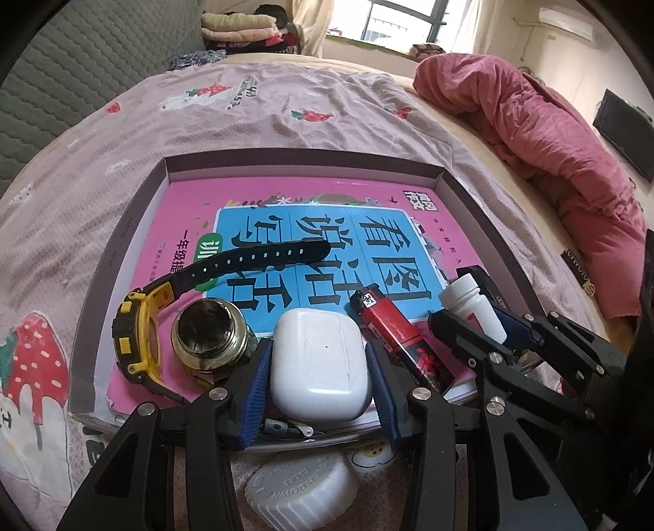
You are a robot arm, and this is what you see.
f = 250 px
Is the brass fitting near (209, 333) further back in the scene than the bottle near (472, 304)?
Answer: no
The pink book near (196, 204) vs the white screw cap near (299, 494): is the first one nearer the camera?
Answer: no
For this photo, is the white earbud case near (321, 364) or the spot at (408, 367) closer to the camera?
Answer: That would be the white earbud case near (321, 364).
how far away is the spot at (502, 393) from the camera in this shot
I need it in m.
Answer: Looks like 0.079 m.
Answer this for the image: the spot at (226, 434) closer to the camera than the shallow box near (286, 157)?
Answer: yes
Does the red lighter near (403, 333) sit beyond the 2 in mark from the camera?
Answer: yes
